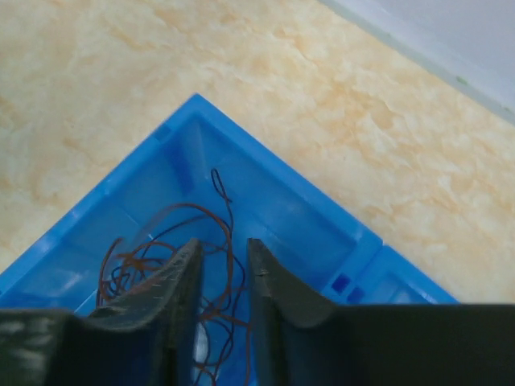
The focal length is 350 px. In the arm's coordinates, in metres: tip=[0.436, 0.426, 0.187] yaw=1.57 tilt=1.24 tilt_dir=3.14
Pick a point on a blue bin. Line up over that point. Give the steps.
Blue bin: pixel (326, 247)
Spot straight below the gripper: (225, 286)
Error right in the image ≈ 0.067 m
Error up in the image ≈ 0.017 m
Image right, in the arm's axes = (cos(yaw), sin(yaw)) = (cos(1.57), sin(1.57)) = (0.001, 1.000)
Image up, in the arm's axes = (-sin(yaw), cos(yaw)) = (-1.000, 0.001)
Move = error right * image right + error up * image up = 0.067 * (0.001, 1.000) + 0.017 * (-1.000, 0.001) = (-0.017, 0.067) m
Goal = tip + move = (0.436, 0.426) + (-0.017, 0.067) = (0.419, 0.493) m
Distance to move = sqrt((-0.017)^2 + 0.067^2) = 0.069 m
Lined up before moving (within 0.02 m)? 0.069 >= 0.02, so no
